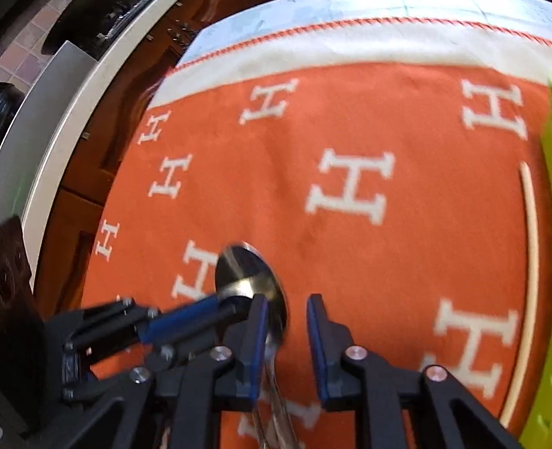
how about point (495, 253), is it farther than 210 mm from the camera No.
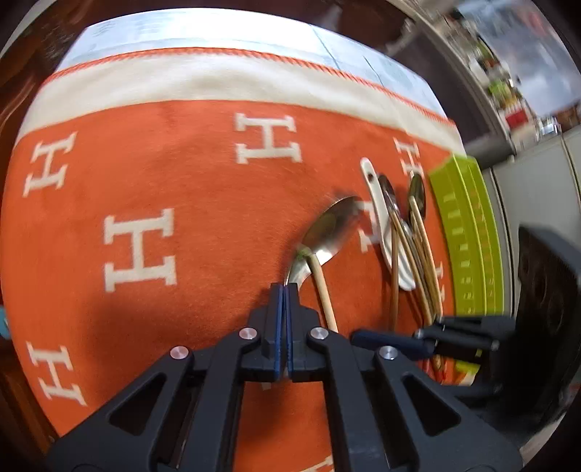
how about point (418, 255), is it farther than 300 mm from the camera No.
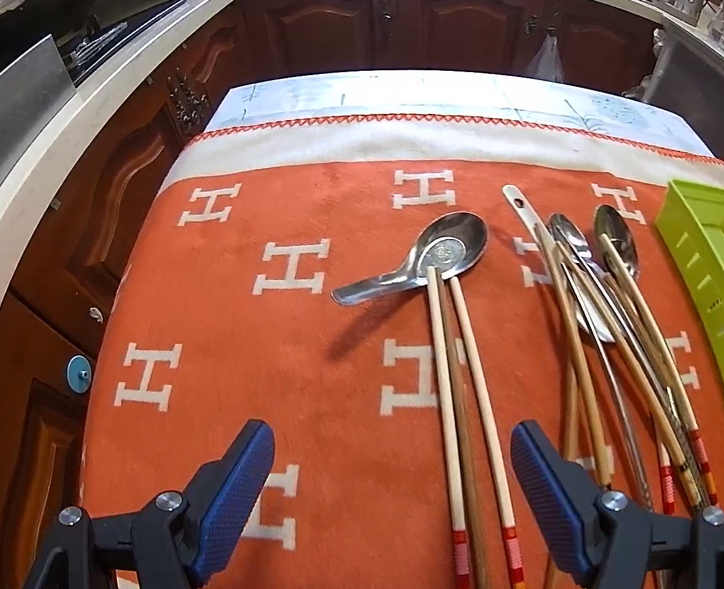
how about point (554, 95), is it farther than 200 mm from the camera Yes.
